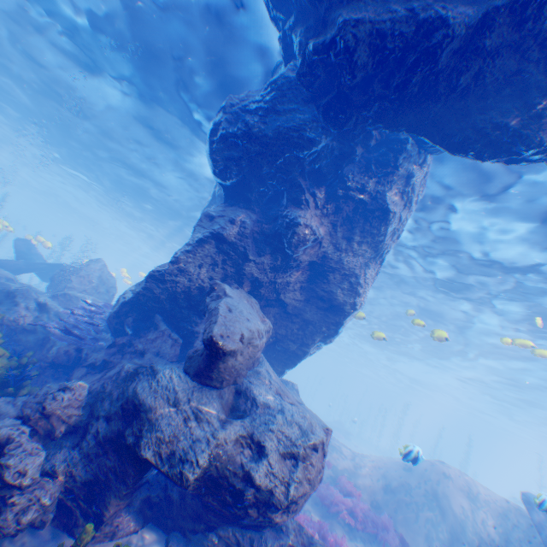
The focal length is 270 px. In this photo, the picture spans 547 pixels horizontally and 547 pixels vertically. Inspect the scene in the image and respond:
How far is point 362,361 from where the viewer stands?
180ft

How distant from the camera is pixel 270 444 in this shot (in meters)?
4.98

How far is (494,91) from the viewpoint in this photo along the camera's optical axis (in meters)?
5.06

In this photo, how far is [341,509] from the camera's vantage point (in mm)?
10453

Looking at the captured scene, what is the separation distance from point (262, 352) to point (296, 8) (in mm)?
10282

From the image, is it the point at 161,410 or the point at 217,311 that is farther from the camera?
the point at 217,311

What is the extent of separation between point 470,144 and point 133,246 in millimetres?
55303

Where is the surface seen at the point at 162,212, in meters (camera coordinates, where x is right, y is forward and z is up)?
(-11.07, 27.36, 6.11)

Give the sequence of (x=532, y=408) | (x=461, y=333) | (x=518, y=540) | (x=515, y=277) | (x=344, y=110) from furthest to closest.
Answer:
1. (x=532, y=408)
2. (x=461, y=333)
3. (x=515, y=277)
4. (x=518, y=540)
5. (x=344, y=110)

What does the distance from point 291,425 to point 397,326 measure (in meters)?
25.2

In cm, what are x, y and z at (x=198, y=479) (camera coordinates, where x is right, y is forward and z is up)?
(-117, 429, -322)

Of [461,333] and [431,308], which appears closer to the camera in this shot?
[431,308]

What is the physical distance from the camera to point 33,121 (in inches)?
848

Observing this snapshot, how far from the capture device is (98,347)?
30.5 ft

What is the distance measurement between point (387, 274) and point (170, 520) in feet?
56.9

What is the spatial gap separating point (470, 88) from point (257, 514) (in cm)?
857

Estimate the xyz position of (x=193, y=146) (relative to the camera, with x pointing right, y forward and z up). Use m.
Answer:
(-4.47, 15.31, 7.11)

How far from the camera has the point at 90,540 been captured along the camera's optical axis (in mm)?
4176

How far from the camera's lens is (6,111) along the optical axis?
72.3ft

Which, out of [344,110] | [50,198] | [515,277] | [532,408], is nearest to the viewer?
[344,110]

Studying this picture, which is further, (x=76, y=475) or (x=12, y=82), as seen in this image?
(x=12, y=82)

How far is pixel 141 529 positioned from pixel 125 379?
2764 millimetres

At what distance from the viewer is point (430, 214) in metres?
12.2
